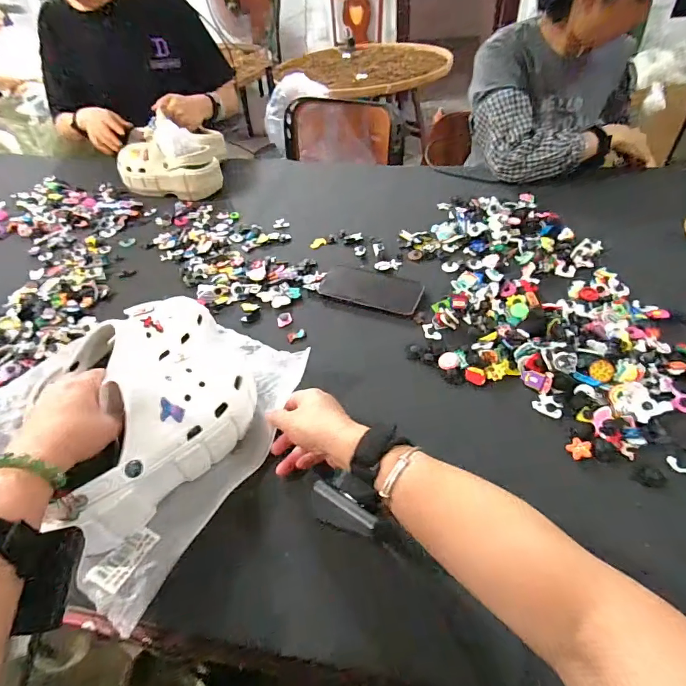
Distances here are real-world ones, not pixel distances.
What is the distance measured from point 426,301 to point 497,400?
0.194 meters

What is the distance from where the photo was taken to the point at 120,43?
108.2cm

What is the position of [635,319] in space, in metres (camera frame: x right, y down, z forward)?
(0.409, -0.034, 0.583)

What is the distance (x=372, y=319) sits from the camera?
2.073 ft

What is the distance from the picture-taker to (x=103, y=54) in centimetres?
106.6

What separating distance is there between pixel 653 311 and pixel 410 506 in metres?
0.490

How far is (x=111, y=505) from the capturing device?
395 mm

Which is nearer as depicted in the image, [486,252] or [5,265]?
[486,252]

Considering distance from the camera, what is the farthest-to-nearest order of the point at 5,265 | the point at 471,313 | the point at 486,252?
the point at 5,265 > the point at 486,252 > the point at 471,313

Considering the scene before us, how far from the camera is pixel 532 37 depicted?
3.013 feet

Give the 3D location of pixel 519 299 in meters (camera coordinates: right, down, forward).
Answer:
(0.263, -0.065, 0.620)

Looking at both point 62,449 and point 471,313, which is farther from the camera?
point 471,313

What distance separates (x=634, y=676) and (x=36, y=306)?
84.0 cm

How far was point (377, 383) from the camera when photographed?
1.819ft

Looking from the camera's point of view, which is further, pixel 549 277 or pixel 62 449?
pixel 549 277

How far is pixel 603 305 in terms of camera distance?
61.1 cm

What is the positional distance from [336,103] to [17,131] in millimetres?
1748

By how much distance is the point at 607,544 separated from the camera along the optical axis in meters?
0.427

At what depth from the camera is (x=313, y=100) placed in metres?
2.574

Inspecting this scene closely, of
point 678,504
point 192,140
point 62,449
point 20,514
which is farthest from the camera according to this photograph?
point 192,140

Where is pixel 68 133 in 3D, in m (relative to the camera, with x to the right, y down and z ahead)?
(-0.723, -0.553, 1.090)

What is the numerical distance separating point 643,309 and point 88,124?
4.038 feet

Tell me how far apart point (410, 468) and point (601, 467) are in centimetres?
25.3
